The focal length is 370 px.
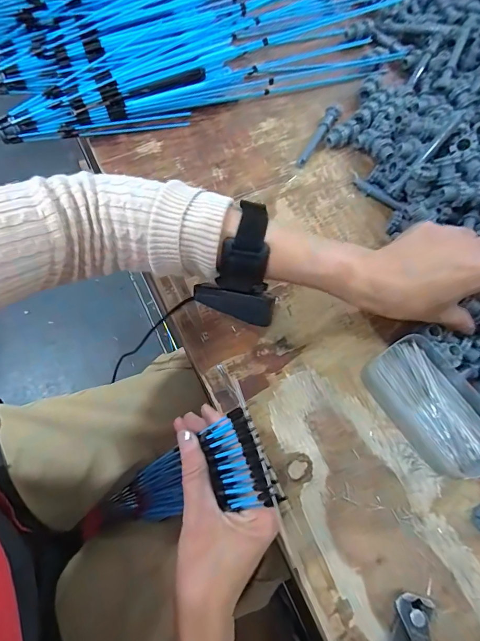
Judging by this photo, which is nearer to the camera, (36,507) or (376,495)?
(376,495)

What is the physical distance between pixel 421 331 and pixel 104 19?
0.534 metres

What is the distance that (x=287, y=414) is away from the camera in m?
0.340

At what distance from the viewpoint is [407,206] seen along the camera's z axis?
1.333ft

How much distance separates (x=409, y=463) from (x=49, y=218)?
1.163 ft

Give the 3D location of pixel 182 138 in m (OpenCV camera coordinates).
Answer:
(-0.073, -0.225, 0.450)

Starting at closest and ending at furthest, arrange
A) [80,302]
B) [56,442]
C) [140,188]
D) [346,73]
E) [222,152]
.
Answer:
[140,188]
[56,442]
[222,152]
[346,73]
[80,302]

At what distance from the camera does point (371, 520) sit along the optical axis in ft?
1.043

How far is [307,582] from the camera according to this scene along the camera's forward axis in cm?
29.4

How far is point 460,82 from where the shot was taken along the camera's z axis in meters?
0.467

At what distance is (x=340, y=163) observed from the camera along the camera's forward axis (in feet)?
1.498

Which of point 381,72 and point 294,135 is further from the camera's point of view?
point 381,72

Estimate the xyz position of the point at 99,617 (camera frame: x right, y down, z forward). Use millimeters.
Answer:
(-135, 284, 343)

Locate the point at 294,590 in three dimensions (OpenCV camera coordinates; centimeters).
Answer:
(12.7, 64.3, 88.5)

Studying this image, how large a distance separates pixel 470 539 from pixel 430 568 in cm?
4.3

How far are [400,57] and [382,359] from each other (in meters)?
0.435

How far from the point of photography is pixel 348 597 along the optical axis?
0.962 feet

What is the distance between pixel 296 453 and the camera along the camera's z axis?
32.8 centimetres

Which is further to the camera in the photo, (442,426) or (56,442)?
(56,442)

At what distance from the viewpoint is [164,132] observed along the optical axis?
450mm

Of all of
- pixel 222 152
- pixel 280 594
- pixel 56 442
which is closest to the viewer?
pixel 56 442

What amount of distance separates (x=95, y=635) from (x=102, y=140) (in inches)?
20.74

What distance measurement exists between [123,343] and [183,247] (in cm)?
94.8
